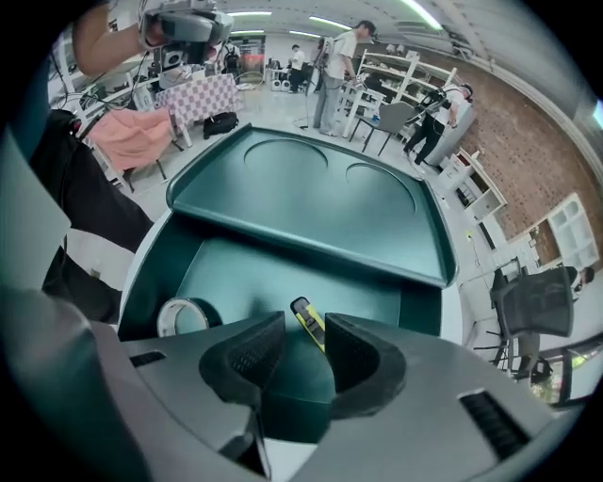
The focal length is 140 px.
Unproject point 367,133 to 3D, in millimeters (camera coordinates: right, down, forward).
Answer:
(1334, -2329, 2399)

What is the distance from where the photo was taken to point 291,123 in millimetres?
2042

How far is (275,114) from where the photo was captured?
223.1 cm

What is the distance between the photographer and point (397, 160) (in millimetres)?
2022

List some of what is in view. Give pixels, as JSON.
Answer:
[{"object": "box", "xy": [236, 268]}, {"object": "tape roll", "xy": [178, 316]}, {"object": "utility knife", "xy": [309, 320]}]

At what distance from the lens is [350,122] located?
70.82 inches

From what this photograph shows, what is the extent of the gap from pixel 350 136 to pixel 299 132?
0.920 metres

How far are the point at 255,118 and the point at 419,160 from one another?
10.699 ft

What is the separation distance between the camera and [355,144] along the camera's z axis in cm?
197.7

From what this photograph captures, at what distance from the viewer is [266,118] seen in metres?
2.075

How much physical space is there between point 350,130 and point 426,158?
6.106ft

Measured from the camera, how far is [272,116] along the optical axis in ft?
7.083

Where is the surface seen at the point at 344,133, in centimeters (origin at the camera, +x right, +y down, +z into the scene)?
(66.2, -184.0, 196.7)

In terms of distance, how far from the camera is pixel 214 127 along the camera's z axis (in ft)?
4.780
